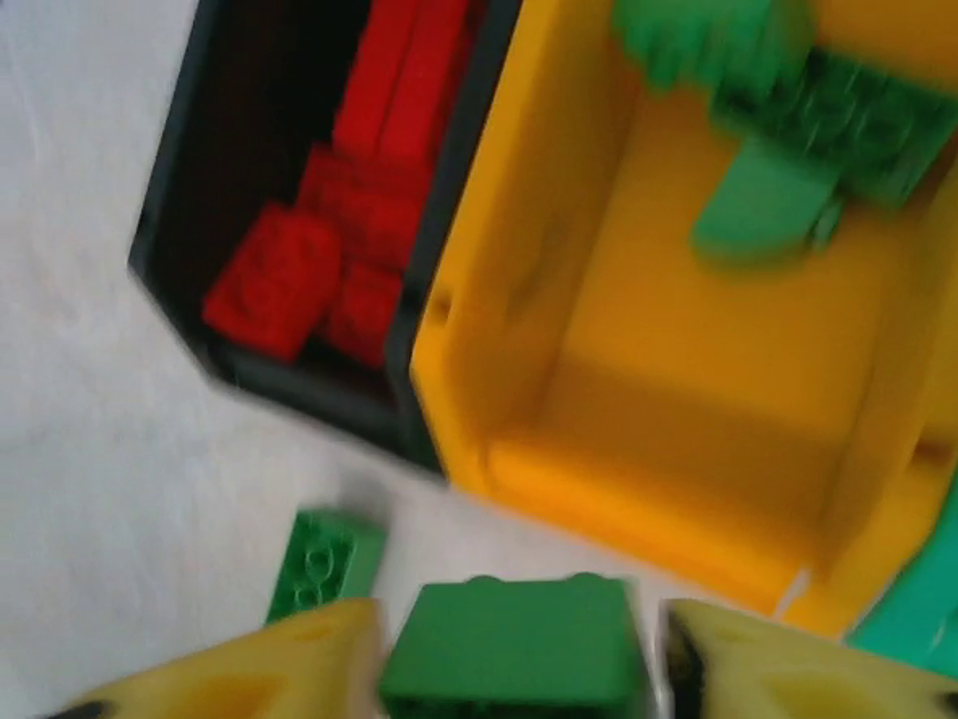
1. Which one's closer to my fingers, the larger green brick at pixel (513, 680) or the smaller green brick at pixel (333, 555)?
the larger green brick
